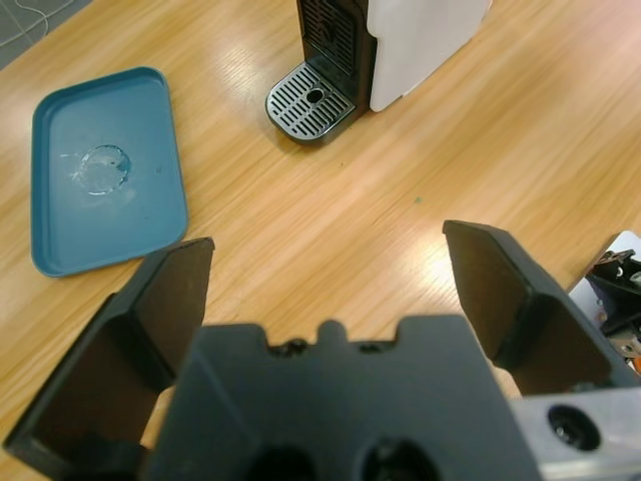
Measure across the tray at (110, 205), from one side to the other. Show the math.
True size: about 17.1 cm
Edges: (32, 182), (178, 159)
Size in pixels = sqrt((178 - 32)^2 + (182 - 159)^2) = 148 px
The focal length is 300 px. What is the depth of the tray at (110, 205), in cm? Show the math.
Distance = focal length * true size / size in pixels = 300 * 17.1 / 148 = 34.7 cm
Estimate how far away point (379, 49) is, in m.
0.257
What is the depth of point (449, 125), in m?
0.339
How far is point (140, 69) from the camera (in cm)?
35.6
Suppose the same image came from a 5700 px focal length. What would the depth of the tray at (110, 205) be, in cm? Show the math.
Distance = focal length * true size / size in pixels = 5700 * 17.1 / 148 = 658.6 cm
